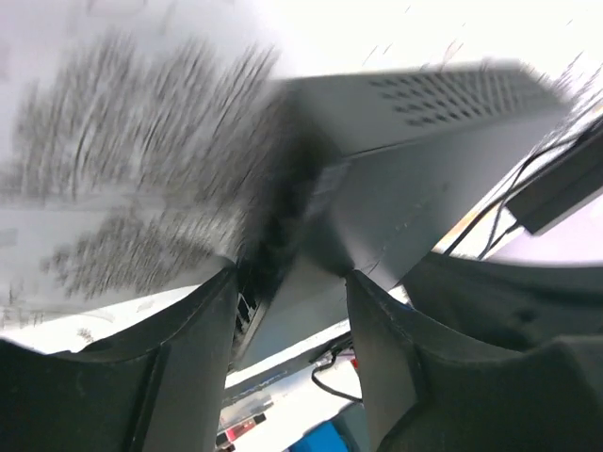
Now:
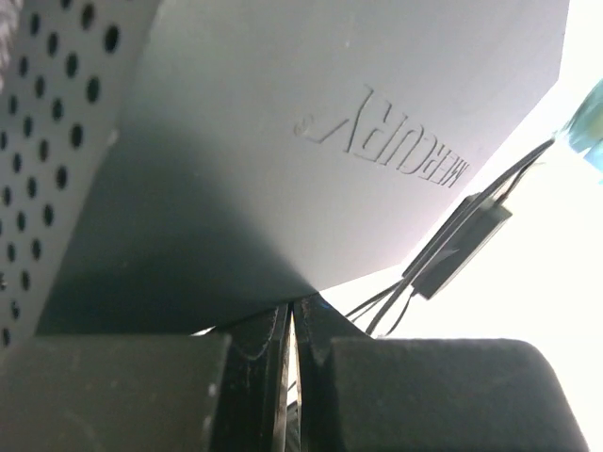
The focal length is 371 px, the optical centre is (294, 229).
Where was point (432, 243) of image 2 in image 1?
[526, 191]
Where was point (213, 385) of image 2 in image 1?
on the gripper
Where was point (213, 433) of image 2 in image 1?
on the gripper
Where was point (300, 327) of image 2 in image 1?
on the gripper
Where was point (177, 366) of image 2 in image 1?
on the gripper
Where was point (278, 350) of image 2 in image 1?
on the gripper
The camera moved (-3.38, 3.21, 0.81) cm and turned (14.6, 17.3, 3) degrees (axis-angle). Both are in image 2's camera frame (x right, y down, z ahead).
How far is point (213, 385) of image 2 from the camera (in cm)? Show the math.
Same point in image 1: it moves with the camera, so can't triangulate
Estimated depth ≈ 3.2 cm
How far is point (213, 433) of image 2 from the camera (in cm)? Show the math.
Same point in image 1: it moves with the camera, so can't triangulate
Estimated depth ≈ 3.1 cm
